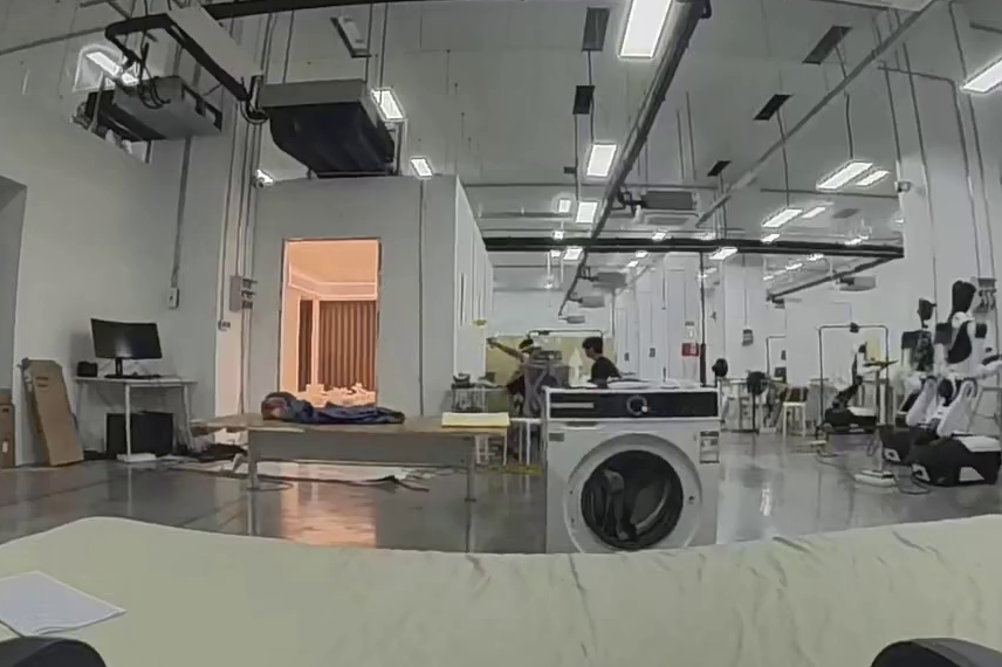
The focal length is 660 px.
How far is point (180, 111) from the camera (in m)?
5.882
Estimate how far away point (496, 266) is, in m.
8.452
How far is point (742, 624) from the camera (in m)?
0.767
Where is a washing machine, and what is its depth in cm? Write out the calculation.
Location: (632, 453)
Edges: (544, 467), (719, 467)
Apparent size = 719 - 544 = 175 px
Real size ≈ 59.4 cm
Distance from the camera = focal length × real size / apparent size = 660 × 59.4 / 175 = 224.0 cm
